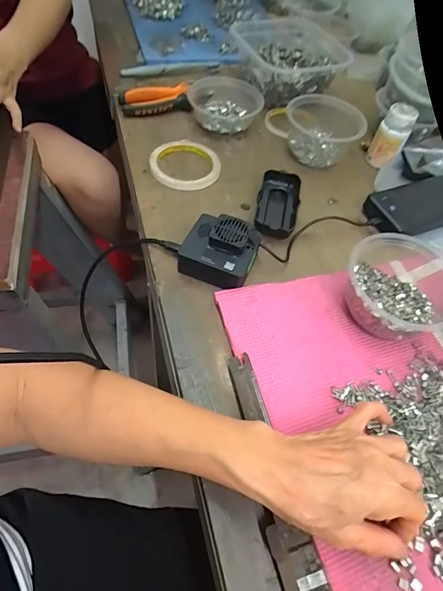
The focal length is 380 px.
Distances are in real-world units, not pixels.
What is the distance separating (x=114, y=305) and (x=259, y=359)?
0.74m

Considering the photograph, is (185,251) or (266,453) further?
(185,251)

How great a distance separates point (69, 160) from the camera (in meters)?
0.72

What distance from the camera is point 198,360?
1.246 ft

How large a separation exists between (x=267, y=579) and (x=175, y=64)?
752 mm

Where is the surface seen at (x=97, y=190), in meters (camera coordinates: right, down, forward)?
(-0.249, -0.211, 0.770)

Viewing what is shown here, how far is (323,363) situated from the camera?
0.38 m

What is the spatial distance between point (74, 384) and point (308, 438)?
0.600 feet

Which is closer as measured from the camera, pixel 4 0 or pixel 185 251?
pixel 185 251

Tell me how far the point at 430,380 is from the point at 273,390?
158mm

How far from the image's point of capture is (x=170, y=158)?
21.32 inches

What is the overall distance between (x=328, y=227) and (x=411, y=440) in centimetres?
27.2

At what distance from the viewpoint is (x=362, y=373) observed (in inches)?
14.88

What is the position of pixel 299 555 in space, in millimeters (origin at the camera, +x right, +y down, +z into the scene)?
(57, 192, 282)

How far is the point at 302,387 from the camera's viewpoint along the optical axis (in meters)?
0.37

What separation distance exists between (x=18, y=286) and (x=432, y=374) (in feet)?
1.59

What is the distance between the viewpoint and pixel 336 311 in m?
0.41

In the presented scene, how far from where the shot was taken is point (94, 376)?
0.994ft

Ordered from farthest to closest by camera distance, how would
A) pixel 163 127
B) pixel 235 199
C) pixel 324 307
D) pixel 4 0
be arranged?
pixel 4 0 → pixel 163 127 → pixel 235 199 → pixel 324 307

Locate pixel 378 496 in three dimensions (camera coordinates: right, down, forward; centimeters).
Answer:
(10.3, 13.1, 25.0)

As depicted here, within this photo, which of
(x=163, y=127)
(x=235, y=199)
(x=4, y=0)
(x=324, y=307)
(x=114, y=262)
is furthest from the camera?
(x=114, y=262)

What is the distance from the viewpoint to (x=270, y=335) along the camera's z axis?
0.39m

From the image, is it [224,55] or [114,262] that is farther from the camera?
[114,262]
